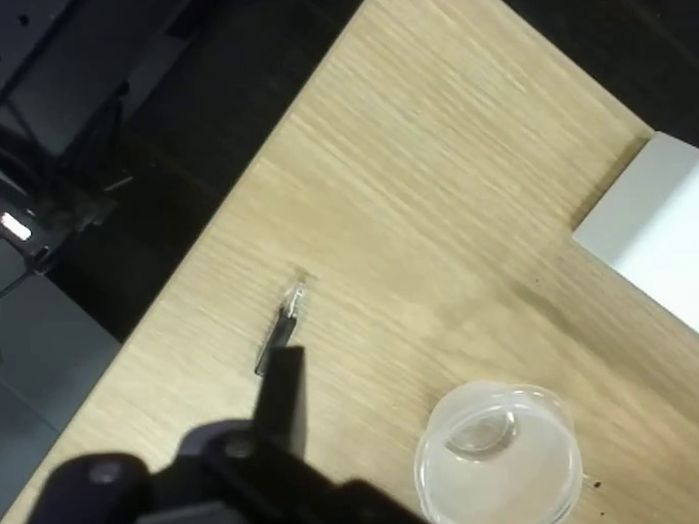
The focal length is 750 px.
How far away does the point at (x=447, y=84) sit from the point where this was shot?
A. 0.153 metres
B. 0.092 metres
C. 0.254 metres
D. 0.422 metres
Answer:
D.
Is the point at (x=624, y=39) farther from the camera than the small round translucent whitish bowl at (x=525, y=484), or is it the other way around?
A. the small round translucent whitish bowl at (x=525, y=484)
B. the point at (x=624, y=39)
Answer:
B.
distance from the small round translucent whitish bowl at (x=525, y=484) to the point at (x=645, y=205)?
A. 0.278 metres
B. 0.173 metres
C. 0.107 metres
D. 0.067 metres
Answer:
B.
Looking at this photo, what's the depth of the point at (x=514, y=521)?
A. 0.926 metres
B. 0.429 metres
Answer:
B.
